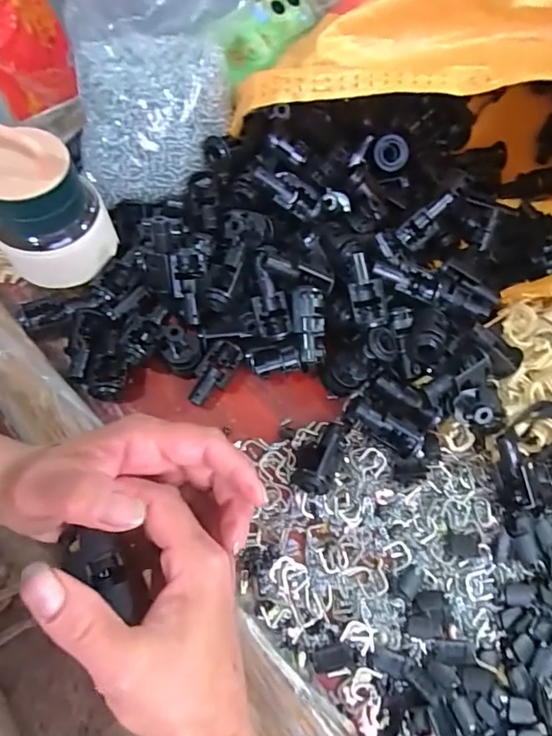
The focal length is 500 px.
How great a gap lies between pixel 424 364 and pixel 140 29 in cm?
33.5

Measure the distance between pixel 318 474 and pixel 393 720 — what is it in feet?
0.510

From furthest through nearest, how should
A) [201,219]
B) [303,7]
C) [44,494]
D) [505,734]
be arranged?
[303,7]
[201,219]
[505,734]
[44,494]

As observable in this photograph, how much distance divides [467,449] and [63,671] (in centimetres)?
29.5

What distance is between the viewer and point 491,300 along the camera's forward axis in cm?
38.7

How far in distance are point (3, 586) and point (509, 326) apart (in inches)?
15.03

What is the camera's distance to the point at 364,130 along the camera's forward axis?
1.415 ft

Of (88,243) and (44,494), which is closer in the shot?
(44,494)

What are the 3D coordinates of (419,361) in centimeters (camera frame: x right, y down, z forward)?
(10.7, -0.4, 36.0)

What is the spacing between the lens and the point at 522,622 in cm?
30.9

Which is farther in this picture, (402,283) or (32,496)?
(402,283)

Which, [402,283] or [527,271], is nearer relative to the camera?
[402,283]

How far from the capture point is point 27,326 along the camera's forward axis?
0.395 meters

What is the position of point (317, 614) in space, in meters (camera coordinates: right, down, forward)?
(0.029, 0.162, 0.321)

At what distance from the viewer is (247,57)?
0.489 meters

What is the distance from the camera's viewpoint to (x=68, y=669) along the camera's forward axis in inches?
11.21

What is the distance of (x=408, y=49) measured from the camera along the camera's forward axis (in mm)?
368

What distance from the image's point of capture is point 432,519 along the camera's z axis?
34.1 cm

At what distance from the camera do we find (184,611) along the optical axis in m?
0.205

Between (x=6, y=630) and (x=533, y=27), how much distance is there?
50.9 cm

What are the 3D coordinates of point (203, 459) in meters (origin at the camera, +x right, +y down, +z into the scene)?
(-0.032, 0.043, 0.235)

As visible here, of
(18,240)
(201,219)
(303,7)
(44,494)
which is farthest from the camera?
(303,7)

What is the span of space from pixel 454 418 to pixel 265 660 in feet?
0.676
